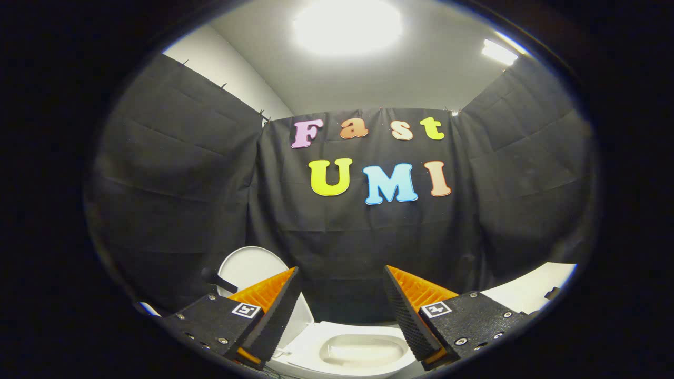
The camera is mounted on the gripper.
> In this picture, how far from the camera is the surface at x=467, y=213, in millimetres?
1000 mm.
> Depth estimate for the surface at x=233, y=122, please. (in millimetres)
1062 mm.
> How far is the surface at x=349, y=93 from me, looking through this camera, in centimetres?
205.5 cm.
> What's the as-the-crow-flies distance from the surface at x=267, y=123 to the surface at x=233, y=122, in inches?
15.1 in.
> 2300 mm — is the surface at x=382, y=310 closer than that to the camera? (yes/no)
Yes.
